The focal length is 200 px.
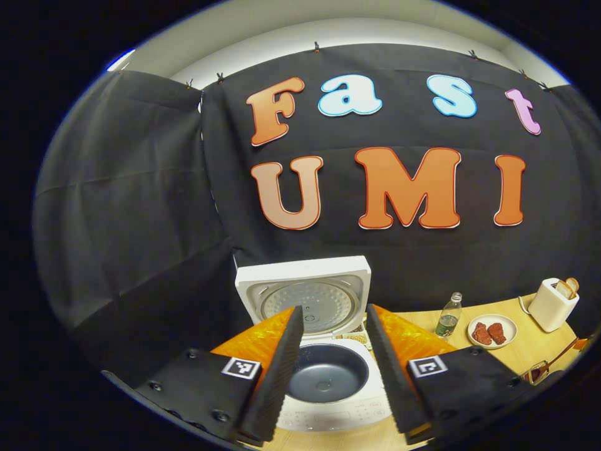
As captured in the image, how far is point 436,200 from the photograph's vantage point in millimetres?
513

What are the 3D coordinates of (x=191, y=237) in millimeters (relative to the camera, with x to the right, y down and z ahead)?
(-456, 52, 748)

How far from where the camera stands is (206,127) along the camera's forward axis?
85.8cm

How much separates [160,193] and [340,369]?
34.49 inches

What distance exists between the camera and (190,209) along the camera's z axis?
76.5 cm

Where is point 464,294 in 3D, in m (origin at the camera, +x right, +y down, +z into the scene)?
(0.633, 0.314, 0.544)

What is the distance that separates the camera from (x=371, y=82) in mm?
504

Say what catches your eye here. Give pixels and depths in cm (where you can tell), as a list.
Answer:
- white rice cooker (329, 409)
- dark inner pot (327, 376): 37.7 cm

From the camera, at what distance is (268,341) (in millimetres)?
99

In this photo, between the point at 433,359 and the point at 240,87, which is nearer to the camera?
the point at 433,359

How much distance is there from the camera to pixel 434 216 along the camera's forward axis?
1.739ft

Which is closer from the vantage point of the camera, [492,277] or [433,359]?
[433,359]

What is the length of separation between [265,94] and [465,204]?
0.94 meters

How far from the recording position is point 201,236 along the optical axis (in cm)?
80.6

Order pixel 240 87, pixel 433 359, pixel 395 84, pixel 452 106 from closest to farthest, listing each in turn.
pixel 433 359
pixel 452 106
pixel 395 84
pixel 240 87

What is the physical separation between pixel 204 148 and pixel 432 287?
1250mm

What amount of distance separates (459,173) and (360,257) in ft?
1.56

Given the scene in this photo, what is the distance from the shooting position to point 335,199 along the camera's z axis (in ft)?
2.22
